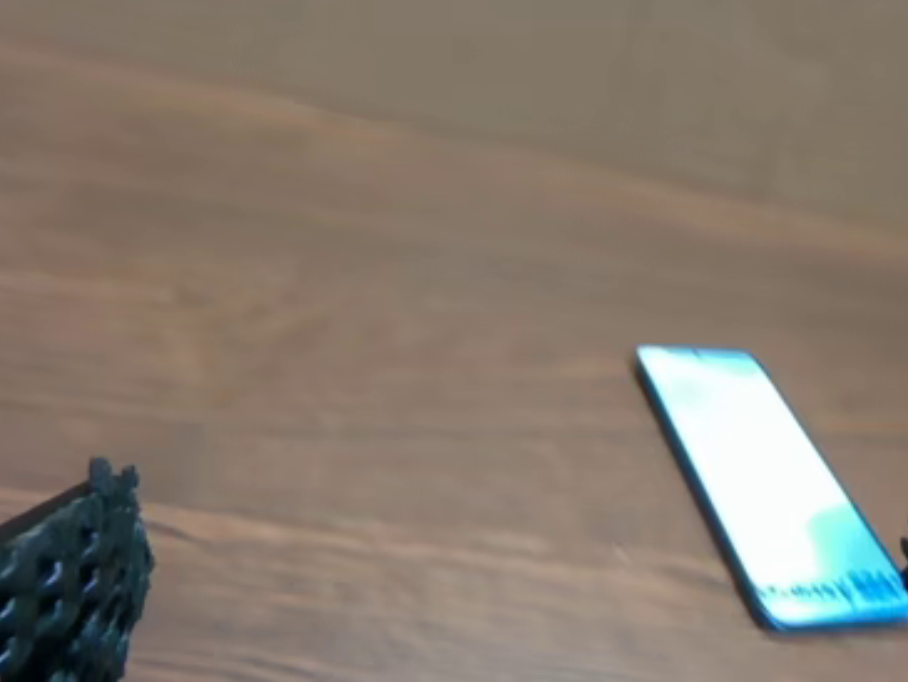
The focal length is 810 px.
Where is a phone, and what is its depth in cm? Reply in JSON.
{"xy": [817, 573], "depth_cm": 32.3}
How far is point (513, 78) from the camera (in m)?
0.604
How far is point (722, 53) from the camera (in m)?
0.612
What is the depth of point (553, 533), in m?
0.313
